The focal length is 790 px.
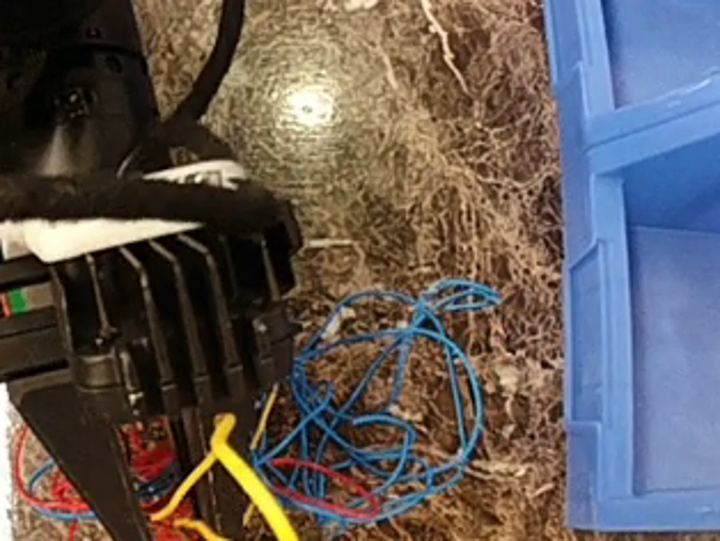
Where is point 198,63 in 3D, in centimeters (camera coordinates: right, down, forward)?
(-7.5, -9.6, 35.2)

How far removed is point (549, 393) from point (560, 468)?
3.4 centimetres

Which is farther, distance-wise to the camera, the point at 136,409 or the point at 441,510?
the point at 441,510

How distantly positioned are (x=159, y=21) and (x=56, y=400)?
235 millimetres

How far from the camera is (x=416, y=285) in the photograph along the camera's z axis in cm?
34.3

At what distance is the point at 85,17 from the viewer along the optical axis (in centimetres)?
18.3

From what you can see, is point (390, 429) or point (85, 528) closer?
point (85, 528)

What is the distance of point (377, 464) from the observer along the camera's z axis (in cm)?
32.0

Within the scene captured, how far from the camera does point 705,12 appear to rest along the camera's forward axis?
16.19 inches

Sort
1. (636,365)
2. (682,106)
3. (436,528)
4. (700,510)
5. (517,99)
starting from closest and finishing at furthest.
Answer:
(700,510) < (682,106) < (436,528) < (636,365) < (517,99)

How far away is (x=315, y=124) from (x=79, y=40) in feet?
0.545

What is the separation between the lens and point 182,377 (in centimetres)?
11.6

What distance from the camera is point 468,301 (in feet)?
1.133

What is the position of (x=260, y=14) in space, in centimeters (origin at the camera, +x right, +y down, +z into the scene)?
(-4.8, -12.3, 36.4)

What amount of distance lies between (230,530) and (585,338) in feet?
0.539

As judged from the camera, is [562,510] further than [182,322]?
Yes

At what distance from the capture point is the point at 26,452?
29.7 centimetres

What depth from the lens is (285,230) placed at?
0.122m

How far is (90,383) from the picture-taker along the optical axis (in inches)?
4.41

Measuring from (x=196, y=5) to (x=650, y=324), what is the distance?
0.266 metres

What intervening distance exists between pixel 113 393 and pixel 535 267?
0.270m

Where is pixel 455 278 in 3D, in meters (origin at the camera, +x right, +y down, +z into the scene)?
(0.042, 0.004, 0.346)

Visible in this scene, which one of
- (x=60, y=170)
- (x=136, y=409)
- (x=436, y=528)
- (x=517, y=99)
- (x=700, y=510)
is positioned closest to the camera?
(x=136, y=409)
